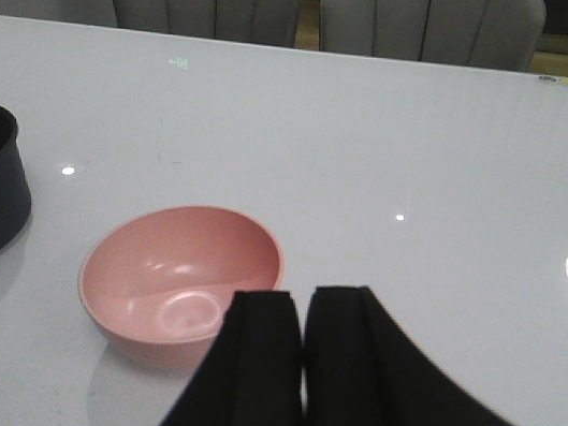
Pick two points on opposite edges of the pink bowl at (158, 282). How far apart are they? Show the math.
Actual span ≈ 13.1 cm
Opposite edges: (109, 340), (240, 214)
Span in pixels = √((240 − 109)² + (340 − 214)²) = 182 px
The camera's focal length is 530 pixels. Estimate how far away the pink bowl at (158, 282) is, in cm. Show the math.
Depth = focal length × actual span / span in pixels = 530 × 13.1 / 182 = 38.1 cm
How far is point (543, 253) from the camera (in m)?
0.47
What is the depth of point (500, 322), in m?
0.40
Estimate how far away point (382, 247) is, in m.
0.47
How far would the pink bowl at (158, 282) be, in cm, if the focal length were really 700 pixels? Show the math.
Depth = focal length × actual span / span in pixels = 700 × 13.1 / 182 = 50.4 cm
